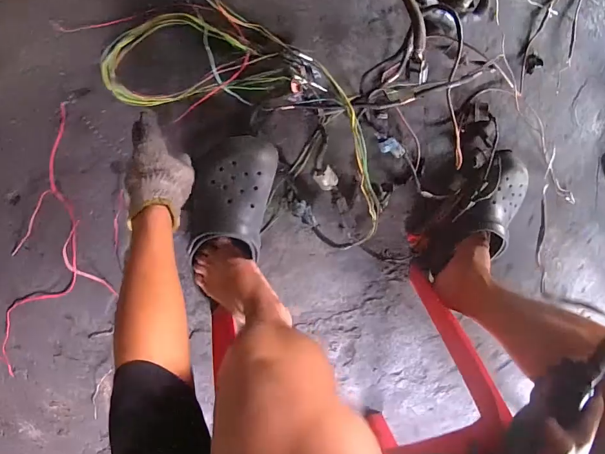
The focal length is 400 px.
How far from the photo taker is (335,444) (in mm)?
193

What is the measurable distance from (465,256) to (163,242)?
1.616 ft

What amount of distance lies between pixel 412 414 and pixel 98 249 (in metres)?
0.832

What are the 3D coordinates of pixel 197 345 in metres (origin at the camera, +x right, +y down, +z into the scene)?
(-0.203, 0.226, 0.723)

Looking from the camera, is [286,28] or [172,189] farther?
[286,28]

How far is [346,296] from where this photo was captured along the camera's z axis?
29.06 inches

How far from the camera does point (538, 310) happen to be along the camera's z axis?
1.529ft

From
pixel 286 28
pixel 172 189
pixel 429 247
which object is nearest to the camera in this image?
pixel 172 189

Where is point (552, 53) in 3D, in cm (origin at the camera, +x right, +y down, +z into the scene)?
(47.2, -34.0, 59.6)

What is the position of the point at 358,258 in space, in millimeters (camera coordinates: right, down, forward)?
(100, 56, 705)

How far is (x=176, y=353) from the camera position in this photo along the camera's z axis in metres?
0.332

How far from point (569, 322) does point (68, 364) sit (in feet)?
3.040

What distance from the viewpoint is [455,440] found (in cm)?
37.9

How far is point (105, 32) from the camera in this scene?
0.484 meters

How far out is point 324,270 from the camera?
71.0 centimetres

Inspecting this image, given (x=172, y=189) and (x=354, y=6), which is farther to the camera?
(x=354, y=6)

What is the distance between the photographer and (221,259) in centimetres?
60.5

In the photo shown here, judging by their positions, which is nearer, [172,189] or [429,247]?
[172,189]

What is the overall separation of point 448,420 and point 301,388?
94.3 centimetres

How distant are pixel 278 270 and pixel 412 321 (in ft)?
1.013

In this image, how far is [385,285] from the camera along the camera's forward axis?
2.434 ft

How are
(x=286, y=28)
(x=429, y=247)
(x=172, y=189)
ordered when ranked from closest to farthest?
1. (x=172, y=189)
2. (x=286, y=28)
3. (x=429, y=247)

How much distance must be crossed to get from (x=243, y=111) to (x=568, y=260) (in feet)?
2.651
